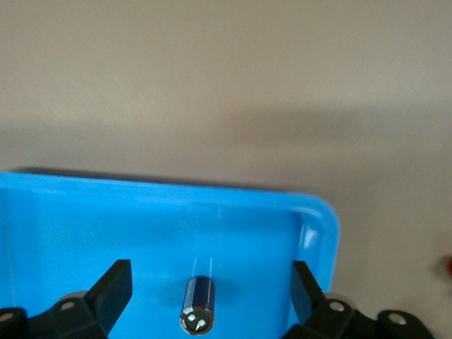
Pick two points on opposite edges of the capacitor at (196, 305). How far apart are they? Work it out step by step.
Real span ≈ 2.8 cm
Opposite edges: (182, 305), (214, 306)
Apparent span = sqrt((214 - 182)^2 + (306 - 305)^2) = 32 px
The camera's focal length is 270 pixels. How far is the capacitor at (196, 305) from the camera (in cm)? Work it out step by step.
Distance = focal length * real span / apparent span = 270 * 2.8 / 32 = 23.6 cm
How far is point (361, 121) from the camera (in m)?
0.250
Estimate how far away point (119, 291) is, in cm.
13.4
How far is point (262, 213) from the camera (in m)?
0.262
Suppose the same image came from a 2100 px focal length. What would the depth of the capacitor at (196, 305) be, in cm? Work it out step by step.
Distance = focal length * real span / apparent span = 2100 * 2.8 / 32 = 183.8 cm
